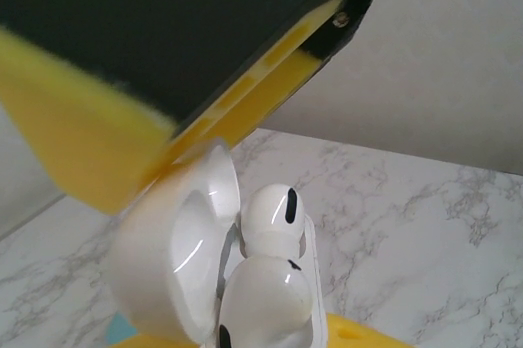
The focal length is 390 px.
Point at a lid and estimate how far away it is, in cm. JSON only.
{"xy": [165, 255], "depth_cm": 6.2}
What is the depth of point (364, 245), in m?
0.50
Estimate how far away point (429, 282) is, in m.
0.45
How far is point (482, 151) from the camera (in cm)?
66.8
